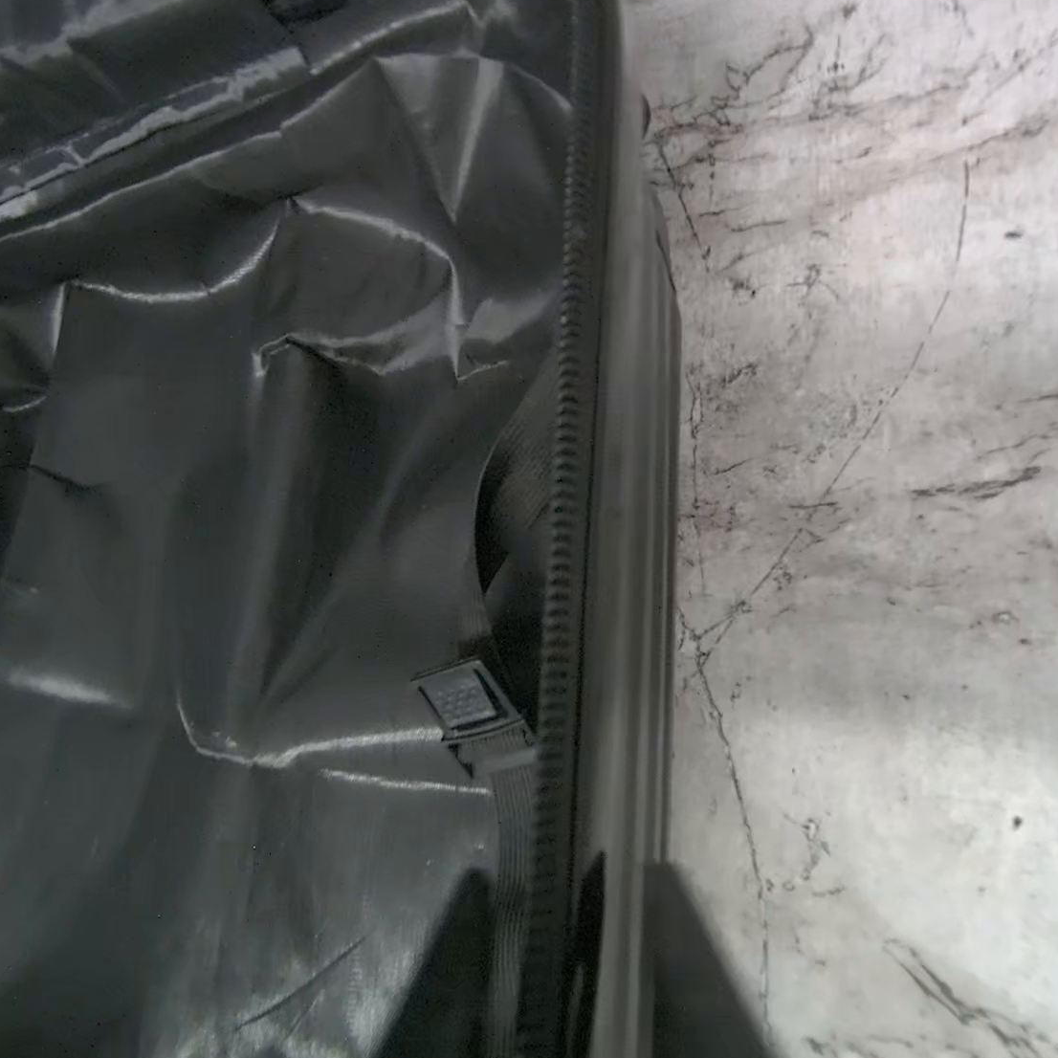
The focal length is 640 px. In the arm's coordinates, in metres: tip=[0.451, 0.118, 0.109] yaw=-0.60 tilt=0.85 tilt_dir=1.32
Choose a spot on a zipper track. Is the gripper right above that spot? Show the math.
Zipper track: at (545, 1040)
Going straight down, the gripper lands at: (574, 909)
Gap right in the picture ≈ 0.009 m (measured in the arm's xy plane; from this camera angle, the point appears left of the landing spot)
Gap up in the picture ≈ -0.006 m
Picture right, in the arm's axes = (cos(yaw), sin(yaw)) = (cos(-0.60), sin(-0.60)) = (0.825, -0.565)
Picture up, in the arm's axes = (-sin(yaw), cos(yaw)) = (0.565, 0.825)
Move = gap right · picture right + gap up · picture up = 0.009 · (0.825, -0.565) + (-0.006) · (0.565, 0.825) = (0.004, -0.010) m
Target = tip + move = (0.451, 0.118) + (0.004, -0.010) = (0.455, 0.108) m
Distance to move = √(0.004² + (-0.010)²) = 0.011 m
Lined up (within 0.02 m)? 0.011 < 0.02, so yes
